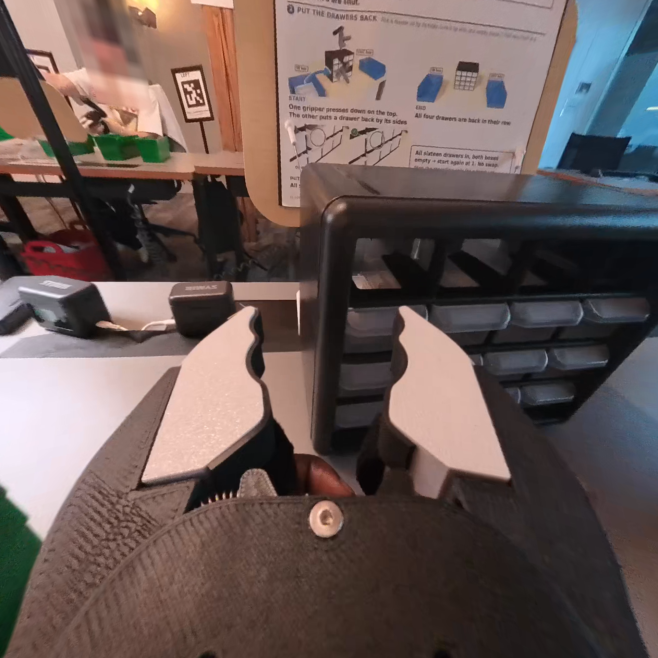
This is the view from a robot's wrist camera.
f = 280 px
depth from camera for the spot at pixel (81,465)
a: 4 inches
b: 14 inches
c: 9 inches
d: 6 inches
c
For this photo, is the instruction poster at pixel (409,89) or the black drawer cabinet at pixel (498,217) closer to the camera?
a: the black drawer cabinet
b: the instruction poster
a
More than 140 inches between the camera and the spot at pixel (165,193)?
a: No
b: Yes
a
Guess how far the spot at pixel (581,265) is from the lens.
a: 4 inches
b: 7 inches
b
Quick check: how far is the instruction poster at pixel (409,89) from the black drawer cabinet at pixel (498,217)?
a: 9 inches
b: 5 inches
a
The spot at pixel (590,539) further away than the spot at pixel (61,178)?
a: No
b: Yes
a
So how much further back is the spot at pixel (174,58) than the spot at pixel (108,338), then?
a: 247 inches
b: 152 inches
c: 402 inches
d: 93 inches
b
